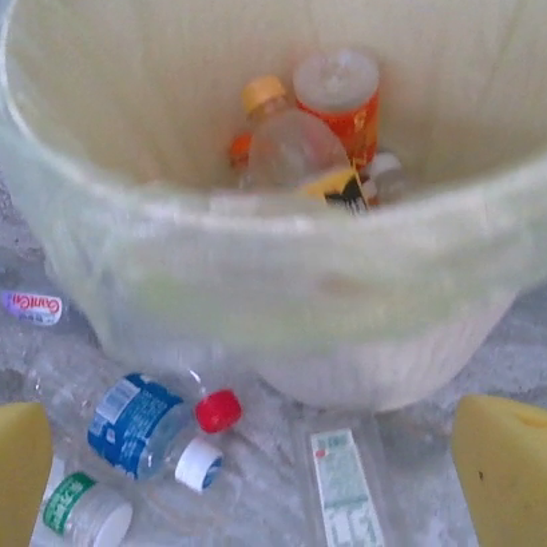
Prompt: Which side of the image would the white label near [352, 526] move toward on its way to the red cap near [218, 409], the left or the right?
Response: Left

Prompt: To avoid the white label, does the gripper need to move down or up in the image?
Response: Up

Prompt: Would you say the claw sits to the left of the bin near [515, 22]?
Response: Yep

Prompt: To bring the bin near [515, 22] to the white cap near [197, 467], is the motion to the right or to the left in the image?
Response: Left

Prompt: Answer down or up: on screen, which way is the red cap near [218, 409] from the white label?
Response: Up

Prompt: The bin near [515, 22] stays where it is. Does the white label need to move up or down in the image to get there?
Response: Up

